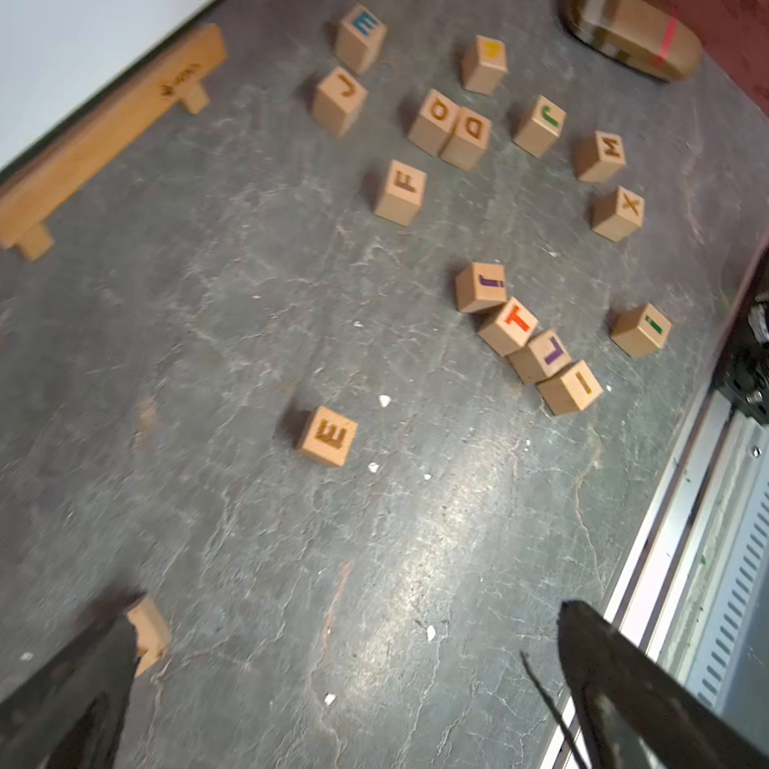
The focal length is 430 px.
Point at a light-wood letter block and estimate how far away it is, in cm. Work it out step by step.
Position in the image: (327, 439)
Edge pixels: (306, 427), (350, 446)
Span in the image = √((350 - 306)² + (446 - 427)²) = 48 px
True span ≈ 3.2 cm
Depth = focal length × true span / span in the image = 430 × 3.2 / 48 = 28.7 cm
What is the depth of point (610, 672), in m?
0.08
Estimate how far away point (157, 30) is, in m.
0.28
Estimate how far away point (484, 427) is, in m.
0.35
